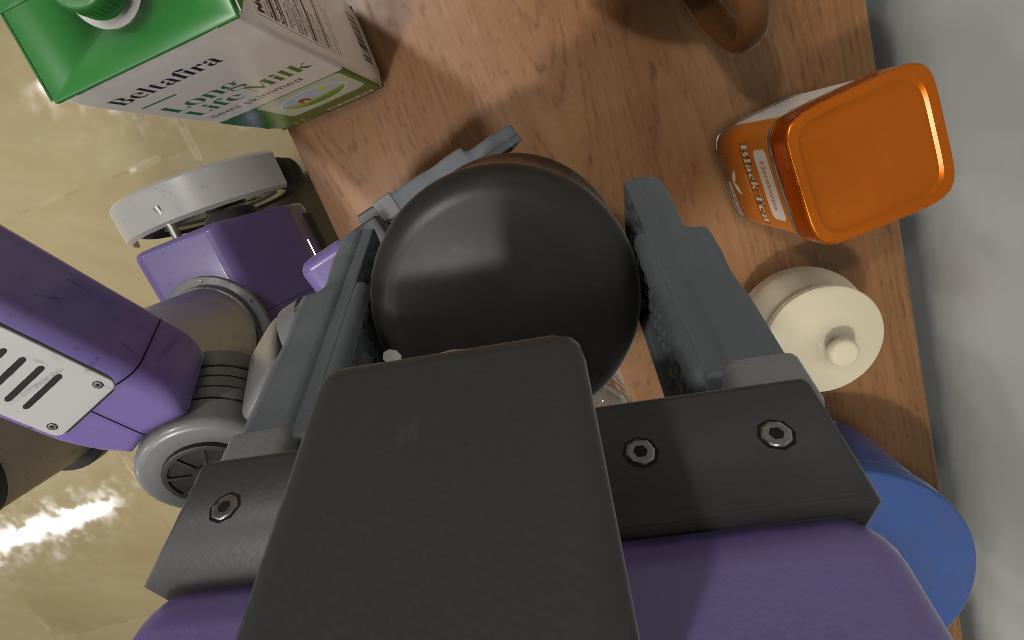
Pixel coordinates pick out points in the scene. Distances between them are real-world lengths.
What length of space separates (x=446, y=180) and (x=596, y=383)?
62 millimetres

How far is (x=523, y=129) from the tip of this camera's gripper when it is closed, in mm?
252

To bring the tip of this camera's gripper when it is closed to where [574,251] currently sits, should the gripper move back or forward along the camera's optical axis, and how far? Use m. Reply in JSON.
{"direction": "back", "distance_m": 0.041}

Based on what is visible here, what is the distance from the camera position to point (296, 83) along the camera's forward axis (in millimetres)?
288

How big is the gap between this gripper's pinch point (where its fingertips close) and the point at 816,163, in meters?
0.208

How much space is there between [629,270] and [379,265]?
0.060 m

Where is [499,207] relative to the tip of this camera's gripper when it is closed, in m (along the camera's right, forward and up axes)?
(-0.001, -0.043, 0.002)

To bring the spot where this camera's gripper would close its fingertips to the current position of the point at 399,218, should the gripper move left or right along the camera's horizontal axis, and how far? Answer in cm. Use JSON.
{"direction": "left", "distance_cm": 2.4}

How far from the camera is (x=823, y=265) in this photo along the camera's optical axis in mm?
397

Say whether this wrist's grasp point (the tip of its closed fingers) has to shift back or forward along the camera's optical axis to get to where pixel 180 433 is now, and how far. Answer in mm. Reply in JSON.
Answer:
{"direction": "forward", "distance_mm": 92}

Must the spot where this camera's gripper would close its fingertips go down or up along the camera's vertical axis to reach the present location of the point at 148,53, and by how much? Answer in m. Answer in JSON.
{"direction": "up", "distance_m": 0.081}

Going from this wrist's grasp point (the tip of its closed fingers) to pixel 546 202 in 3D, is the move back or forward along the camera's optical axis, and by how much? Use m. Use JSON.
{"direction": "back", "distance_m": 0.043}

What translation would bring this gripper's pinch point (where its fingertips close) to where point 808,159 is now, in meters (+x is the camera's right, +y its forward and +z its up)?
(0.161, 0.111, 0.062)

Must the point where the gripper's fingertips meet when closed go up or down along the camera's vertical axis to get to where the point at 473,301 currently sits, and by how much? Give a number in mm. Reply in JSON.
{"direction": "down", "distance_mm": 19}

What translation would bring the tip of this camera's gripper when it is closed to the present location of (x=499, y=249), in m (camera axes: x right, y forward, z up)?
(-0.001, -0.040, -0.008)

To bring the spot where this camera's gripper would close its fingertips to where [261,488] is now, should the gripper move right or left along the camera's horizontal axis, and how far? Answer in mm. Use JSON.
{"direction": "left", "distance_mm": 35}

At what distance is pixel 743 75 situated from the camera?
360mm

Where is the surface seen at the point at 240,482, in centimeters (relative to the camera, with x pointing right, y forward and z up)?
(-4.2, 7.7, -2.5)

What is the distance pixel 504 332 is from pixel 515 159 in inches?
1.94

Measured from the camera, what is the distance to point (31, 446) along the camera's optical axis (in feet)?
1.693
